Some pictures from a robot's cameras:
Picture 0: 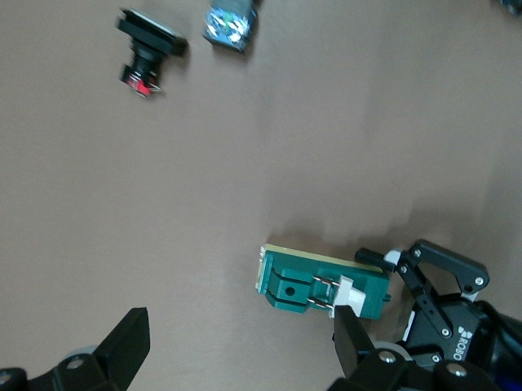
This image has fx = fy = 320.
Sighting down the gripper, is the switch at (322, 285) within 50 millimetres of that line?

No.

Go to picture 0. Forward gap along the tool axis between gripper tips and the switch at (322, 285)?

121 millimetres.

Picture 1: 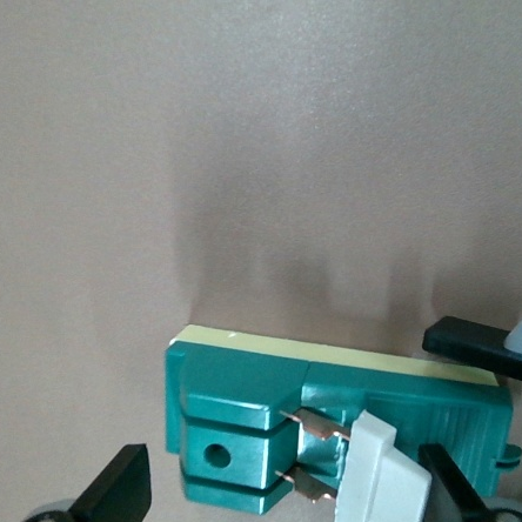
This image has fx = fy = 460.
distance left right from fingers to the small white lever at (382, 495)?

Right: 30 millimetres.

